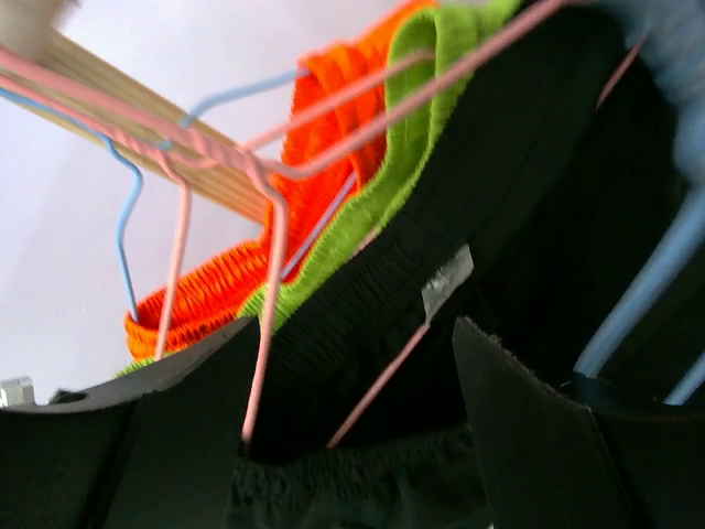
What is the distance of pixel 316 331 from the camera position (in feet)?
0.673

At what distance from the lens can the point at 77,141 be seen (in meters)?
0.796

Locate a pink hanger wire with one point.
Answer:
[270,320]

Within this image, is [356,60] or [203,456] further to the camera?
[356,60]

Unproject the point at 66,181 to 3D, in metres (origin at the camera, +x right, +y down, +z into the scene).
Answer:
(-0.524, -0.177, 0.778)

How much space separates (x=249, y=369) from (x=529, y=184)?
146mm

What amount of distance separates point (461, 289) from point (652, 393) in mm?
125

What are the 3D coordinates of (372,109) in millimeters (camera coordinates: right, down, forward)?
(13, -96, 242)

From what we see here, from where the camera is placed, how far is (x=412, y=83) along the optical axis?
205 mm

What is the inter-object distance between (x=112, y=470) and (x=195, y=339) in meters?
0.243

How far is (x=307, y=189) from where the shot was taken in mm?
309

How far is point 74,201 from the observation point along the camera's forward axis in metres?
0.785

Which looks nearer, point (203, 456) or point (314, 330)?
point (203, 456)

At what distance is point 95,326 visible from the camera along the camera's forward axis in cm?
79.4

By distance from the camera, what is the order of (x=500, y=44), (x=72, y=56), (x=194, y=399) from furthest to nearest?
(x=72, y=56) > (x=500, y=44) > (x=194, y=399)

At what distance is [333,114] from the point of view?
0.856ft

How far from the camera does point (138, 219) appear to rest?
2.847 ft

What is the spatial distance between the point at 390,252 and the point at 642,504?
155mm
